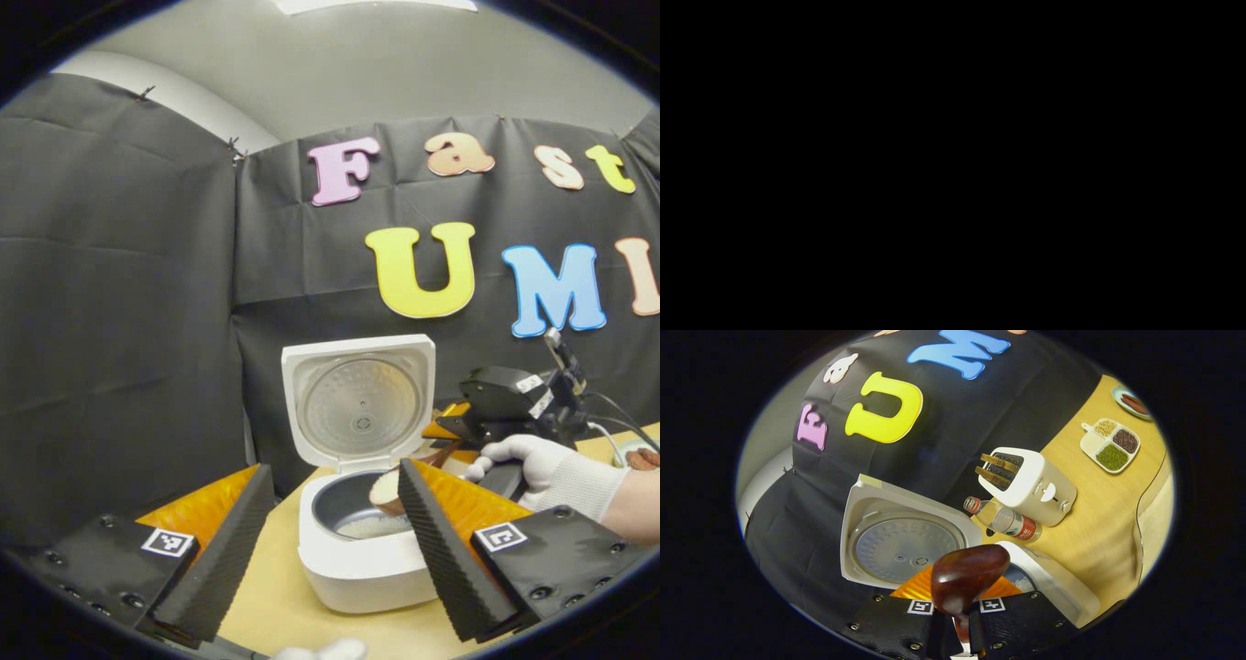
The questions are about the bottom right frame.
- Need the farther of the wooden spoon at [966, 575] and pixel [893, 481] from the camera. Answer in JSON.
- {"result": "pixel [893, 481]"}
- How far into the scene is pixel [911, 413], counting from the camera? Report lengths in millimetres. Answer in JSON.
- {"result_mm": 413}
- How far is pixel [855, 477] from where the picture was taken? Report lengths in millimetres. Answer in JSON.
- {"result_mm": 573}
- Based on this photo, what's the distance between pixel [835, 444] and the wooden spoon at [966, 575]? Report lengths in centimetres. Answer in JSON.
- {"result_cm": 77.1}
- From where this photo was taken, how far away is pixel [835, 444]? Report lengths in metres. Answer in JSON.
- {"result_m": 0.479}
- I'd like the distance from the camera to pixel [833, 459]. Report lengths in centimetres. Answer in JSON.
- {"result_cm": 51.8}
